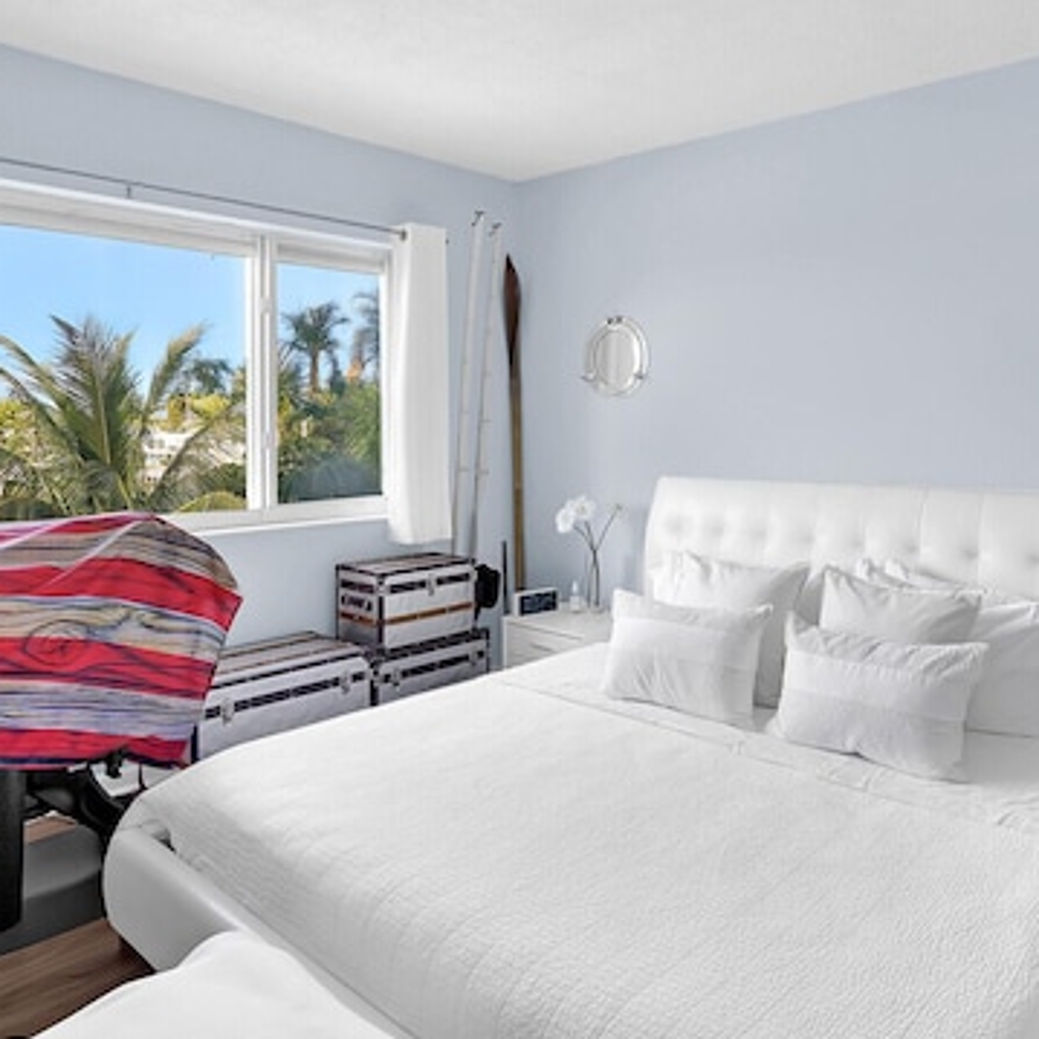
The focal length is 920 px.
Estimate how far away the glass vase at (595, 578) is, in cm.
421.9
